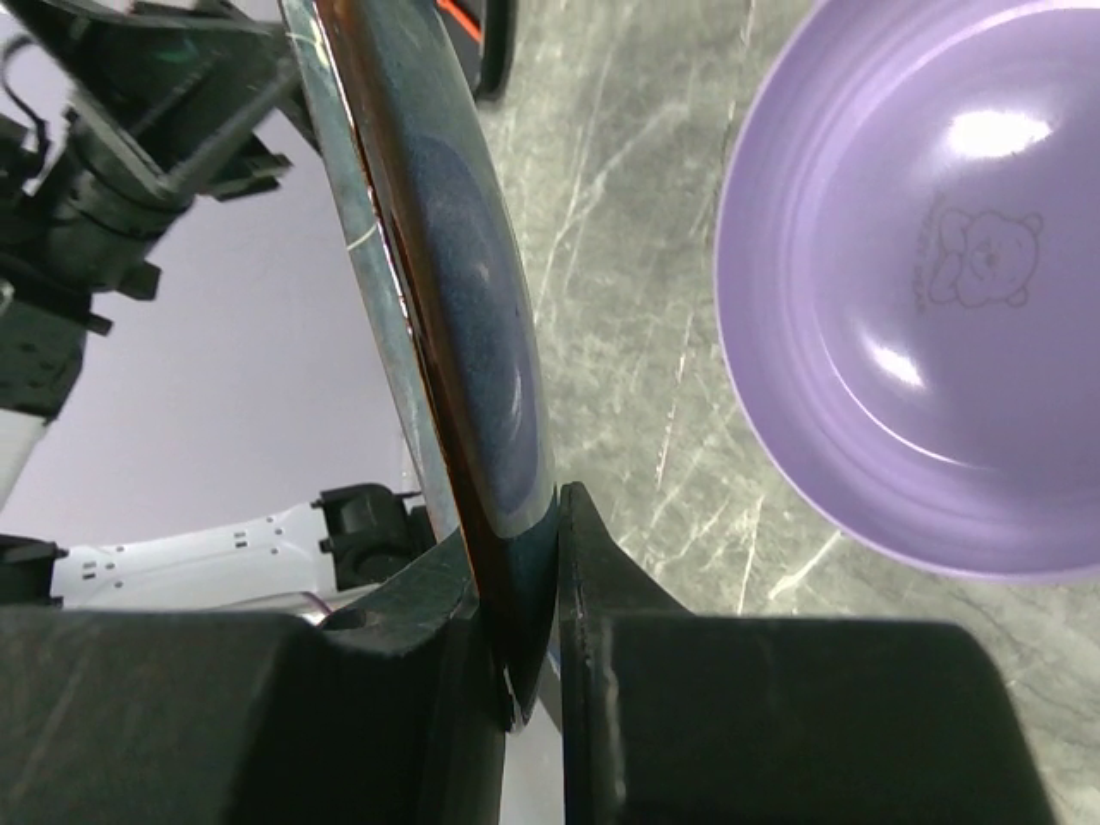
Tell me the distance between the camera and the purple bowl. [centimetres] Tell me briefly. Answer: 23.5 cm, roughly.
